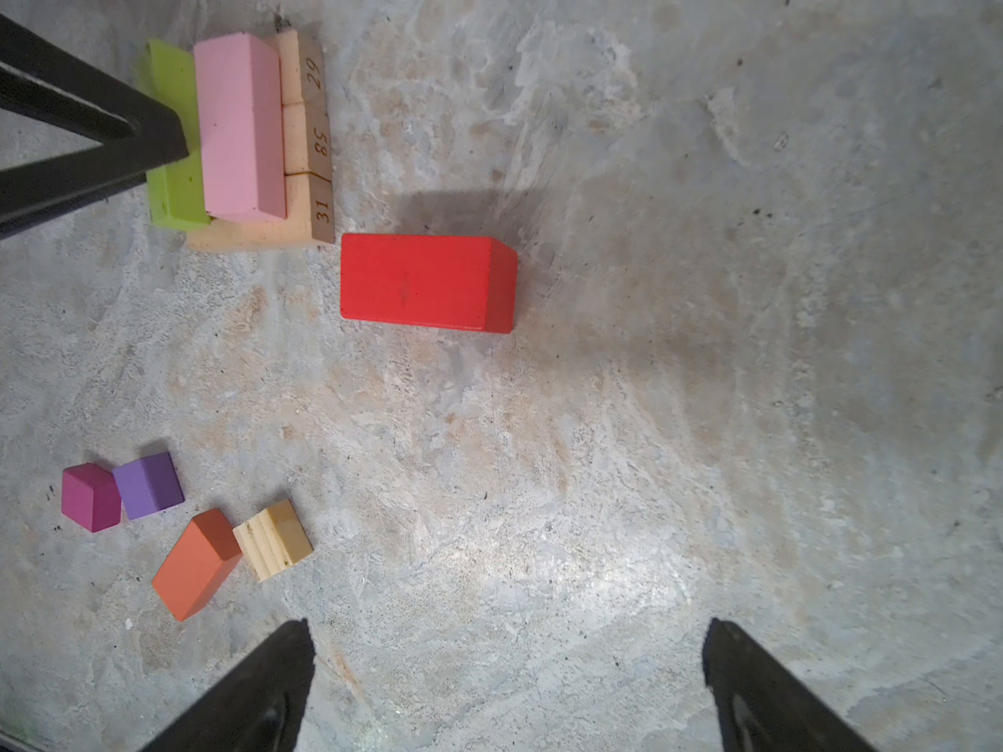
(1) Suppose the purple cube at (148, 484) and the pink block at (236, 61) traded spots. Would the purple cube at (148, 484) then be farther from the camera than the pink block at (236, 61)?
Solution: No.
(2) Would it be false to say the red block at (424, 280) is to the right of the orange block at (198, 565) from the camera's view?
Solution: No.
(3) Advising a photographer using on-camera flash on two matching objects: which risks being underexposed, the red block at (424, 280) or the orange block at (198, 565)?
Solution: The orange block.
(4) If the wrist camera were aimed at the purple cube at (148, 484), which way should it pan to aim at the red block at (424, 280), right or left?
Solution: Right.
